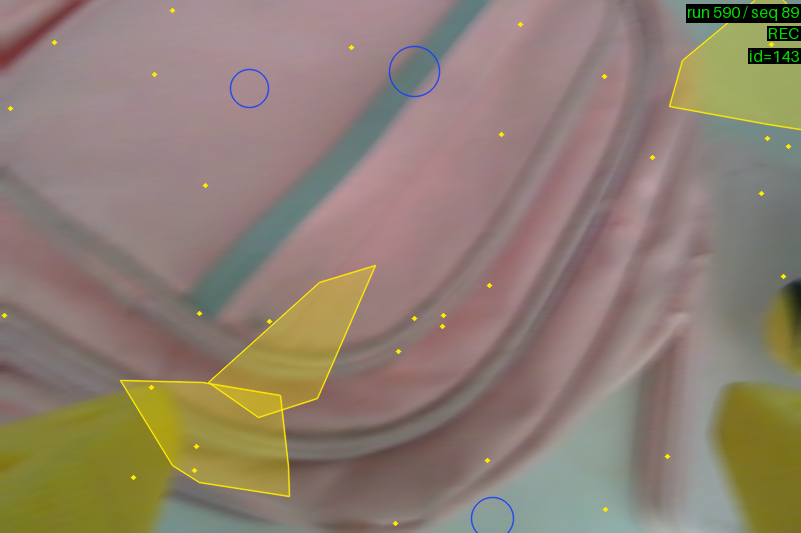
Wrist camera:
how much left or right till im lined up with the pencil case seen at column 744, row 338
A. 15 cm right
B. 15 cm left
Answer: A.
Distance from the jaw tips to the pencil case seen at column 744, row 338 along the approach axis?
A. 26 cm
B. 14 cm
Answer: B.
